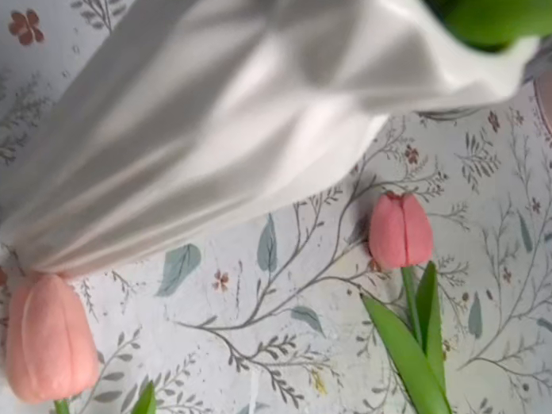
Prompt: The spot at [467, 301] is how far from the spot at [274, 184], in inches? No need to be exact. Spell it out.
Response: thirteen inches

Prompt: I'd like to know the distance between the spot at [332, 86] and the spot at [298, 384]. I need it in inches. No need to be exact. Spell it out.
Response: nine inches

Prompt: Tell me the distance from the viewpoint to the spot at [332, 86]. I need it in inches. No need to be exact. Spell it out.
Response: four inches

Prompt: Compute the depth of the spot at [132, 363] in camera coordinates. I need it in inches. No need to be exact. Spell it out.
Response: nine inches

